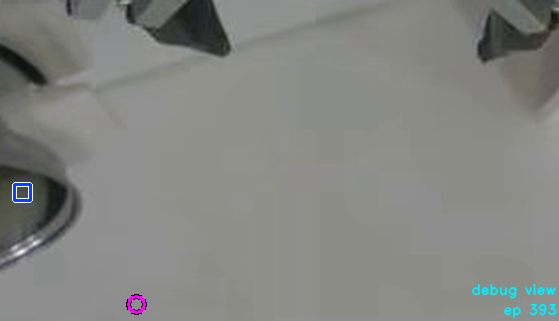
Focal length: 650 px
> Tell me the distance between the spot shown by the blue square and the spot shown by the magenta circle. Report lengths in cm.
About 25.0 cm.
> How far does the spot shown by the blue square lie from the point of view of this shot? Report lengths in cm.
About 48.8 cm from the camera.
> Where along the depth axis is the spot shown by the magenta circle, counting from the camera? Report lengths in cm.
70.0 cm from the camera.
